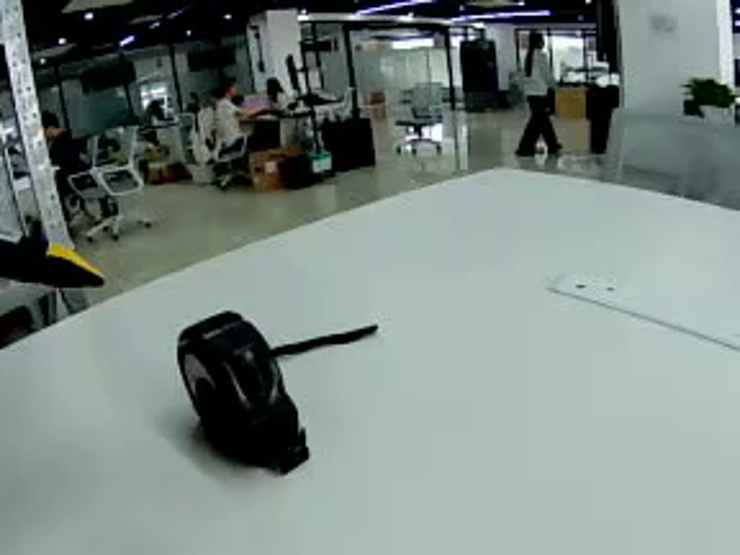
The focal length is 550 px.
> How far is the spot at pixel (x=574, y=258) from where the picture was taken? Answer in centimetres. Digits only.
64.8
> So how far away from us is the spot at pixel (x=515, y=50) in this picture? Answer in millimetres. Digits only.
5998
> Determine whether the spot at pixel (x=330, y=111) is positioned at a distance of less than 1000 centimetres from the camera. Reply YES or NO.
YES
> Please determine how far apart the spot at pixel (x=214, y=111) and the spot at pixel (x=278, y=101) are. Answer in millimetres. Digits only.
714
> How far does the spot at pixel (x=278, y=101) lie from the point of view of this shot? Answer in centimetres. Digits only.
566.6
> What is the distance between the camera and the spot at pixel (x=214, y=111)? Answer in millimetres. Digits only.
5355
